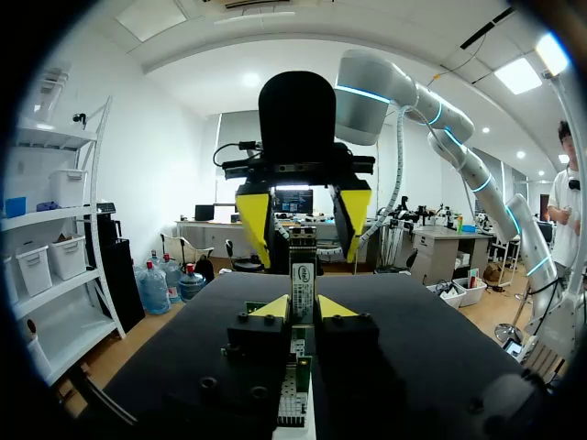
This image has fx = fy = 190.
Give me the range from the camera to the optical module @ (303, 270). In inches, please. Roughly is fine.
About 4 inches.
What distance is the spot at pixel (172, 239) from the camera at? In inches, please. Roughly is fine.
68 inches or so.
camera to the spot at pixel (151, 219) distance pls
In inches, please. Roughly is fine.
Roughly 71 inches from the viewpoint.
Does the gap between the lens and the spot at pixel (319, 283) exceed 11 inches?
yes
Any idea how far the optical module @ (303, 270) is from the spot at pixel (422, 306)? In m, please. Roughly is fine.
About 0.47 metres, straight-line.
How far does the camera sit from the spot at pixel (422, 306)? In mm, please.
402 millimetres from the camera.
